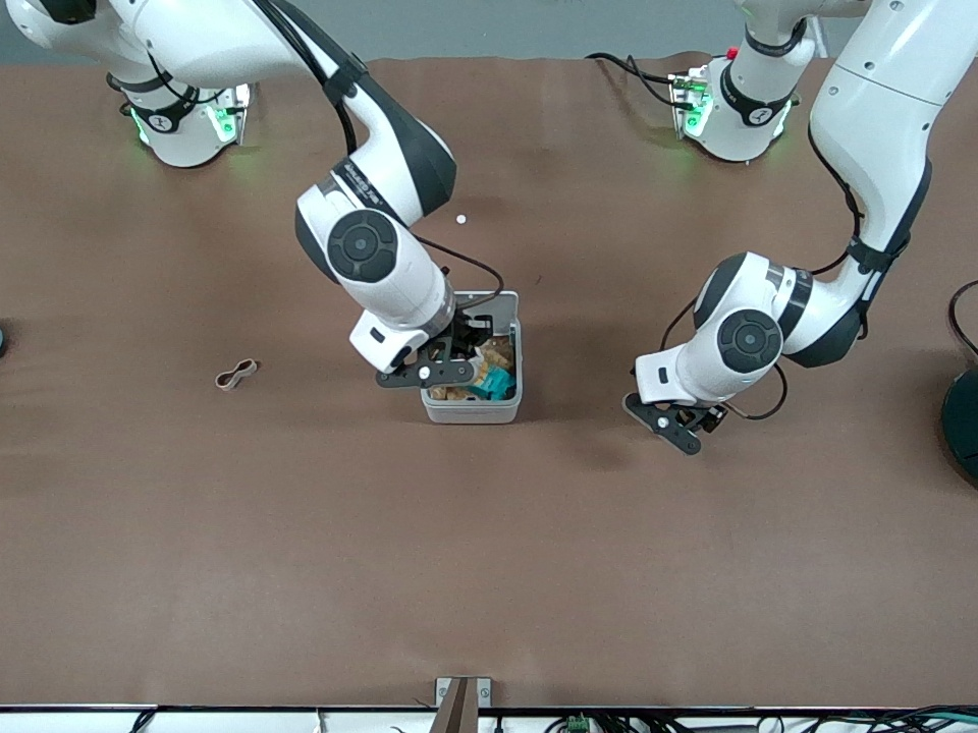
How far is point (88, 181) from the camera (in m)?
1.297
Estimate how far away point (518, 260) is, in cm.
121.9
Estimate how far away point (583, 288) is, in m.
1.195
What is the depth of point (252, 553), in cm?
104.8
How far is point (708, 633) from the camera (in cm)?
98.8
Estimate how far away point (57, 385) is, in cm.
115.1
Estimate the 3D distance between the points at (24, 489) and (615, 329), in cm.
101.3
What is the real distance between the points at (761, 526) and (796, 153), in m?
0.721
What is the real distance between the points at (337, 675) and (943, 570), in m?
0.920
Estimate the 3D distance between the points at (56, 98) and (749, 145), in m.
1.373
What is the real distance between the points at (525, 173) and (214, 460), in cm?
76.5
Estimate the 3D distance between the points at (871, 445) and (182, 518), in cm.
111.1
